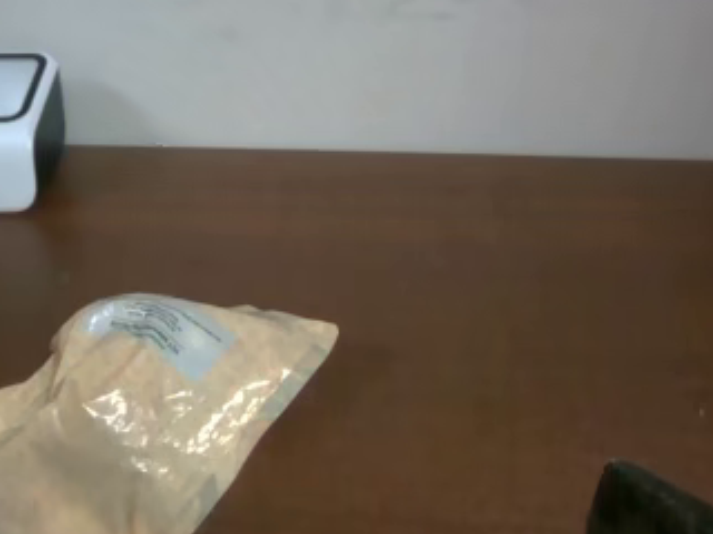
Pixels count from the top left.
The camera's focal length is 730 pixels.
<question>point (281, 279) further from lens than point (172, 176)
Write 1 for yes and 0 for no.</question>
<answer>0</answer>
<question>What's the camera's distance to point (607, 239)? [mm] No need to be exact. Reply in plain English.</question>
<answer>That's 516 mm.</answer>
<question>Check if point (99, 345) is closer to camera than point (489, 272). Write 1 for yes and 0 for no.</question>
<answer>1</answer>
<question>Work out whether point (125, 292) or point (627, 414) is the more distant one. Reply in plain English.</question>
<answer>Point (125, 292), I'd say.</answer>
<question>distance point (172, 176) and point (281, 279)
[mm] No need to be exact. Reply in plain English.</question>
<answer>Estimated: 173 mm.</answer>
